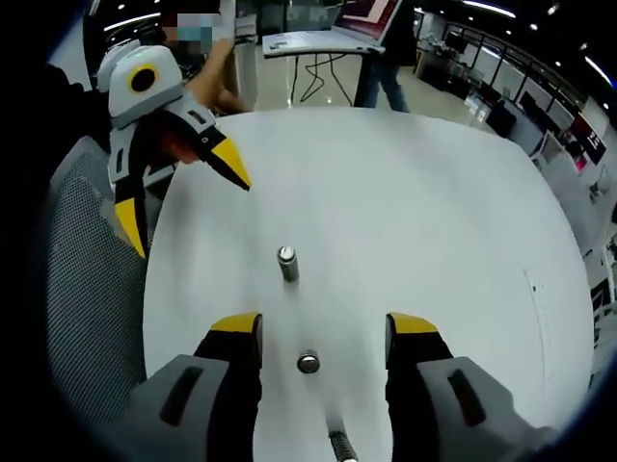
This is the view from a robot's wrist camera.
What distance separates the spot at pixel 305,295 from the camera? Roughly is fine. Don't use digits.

Nineteen centimetres

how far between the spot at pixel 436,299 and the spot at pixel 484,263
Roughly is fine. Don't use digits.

Twelve centimetres

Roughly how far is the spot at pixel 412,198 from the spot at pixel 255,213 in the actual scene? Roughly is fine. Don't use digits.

Twenty-two centimetres

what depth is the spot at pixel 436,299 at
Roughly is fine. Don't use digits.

Nineteen centimetres

